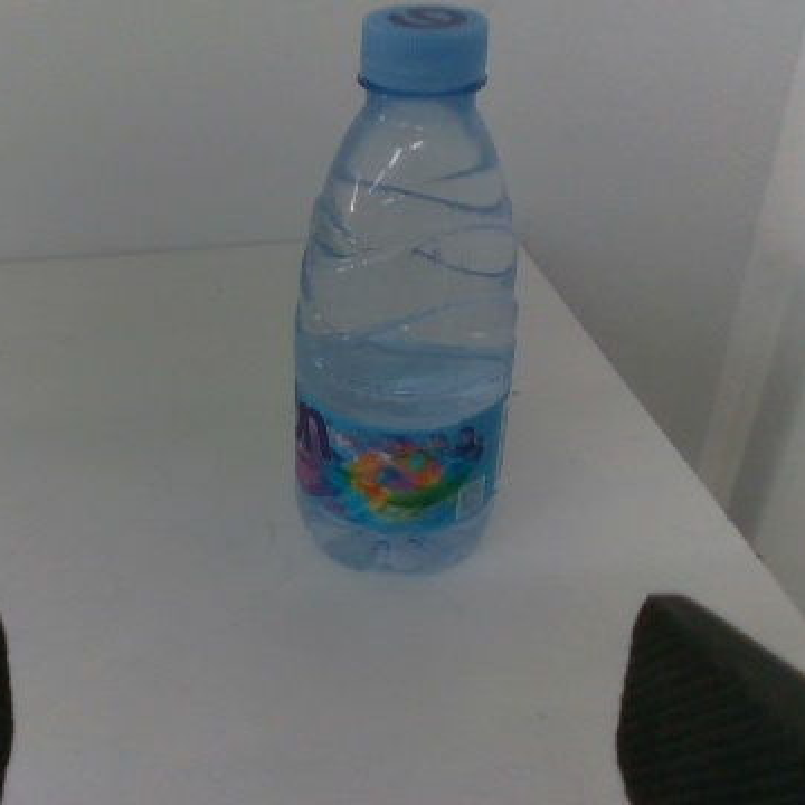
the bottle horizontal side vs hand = Right
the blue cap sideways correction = Right 3.0 cm
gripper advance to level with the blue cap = 14.6 cm
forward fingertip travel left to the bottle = 15.7 cm
